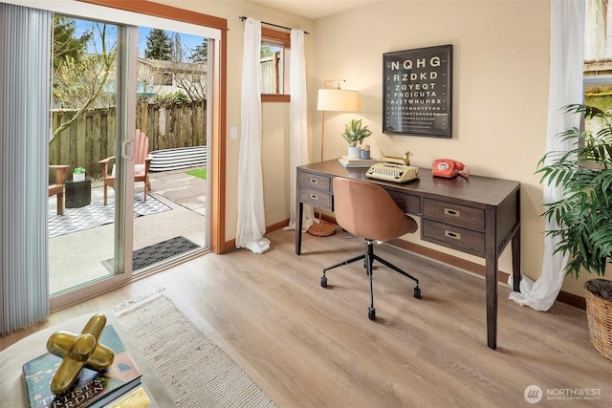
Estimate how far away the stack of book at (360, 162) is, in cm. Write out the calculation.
Edges: (338, 159), (377, 162)
True size across the line of sight ≈ 36.5 cm
Size in pixels = √((377 - 338)² + (162 - 159)²) = 39 px
Focal length ≈ 340 px
Distance = focal length × true size / size in pixels = 340 × 36.5 / 39 = 318.2 cm
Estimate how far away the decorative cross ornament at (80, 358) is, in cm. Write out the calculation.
Edges: (50, 383), (114, 355)
True size across the line of sight ≈ 20.9 cm
Size in pixels = √((114 - 50)² + (383 - 355)²) = 70 px
Distance = focal length × true size / size in pixels = 340 × 20.9 / 70 = 101.5 cm
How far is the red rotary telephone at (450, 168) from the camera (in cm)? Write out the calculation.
Edges: (431, 169), (467, 169)
True size across the line of sight ≈ 28.8 cm
Size in pixels = 467 - 431 = 36 px
Distance = focal length × true size / size in pixels = 340 × 28.8 / 36 = 272.0 cm
